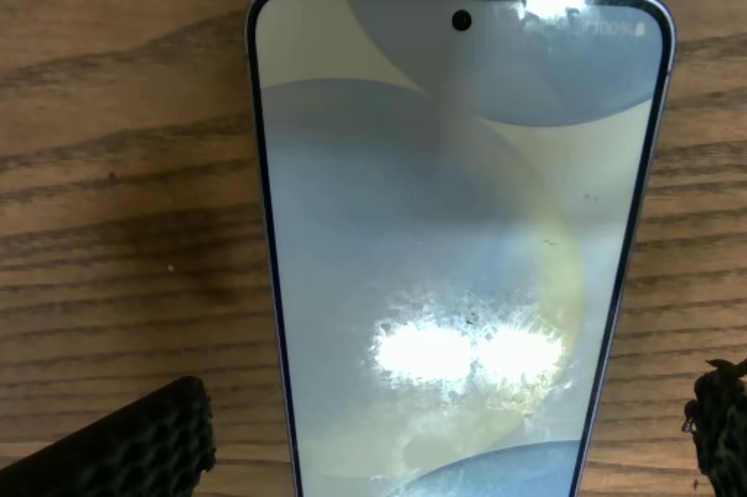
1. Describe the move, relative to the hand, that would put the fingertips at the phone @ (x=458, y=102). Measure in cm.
right 0.5, up 5.5, forward 2.0
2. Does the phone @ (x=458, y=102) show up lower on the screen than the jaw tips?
no
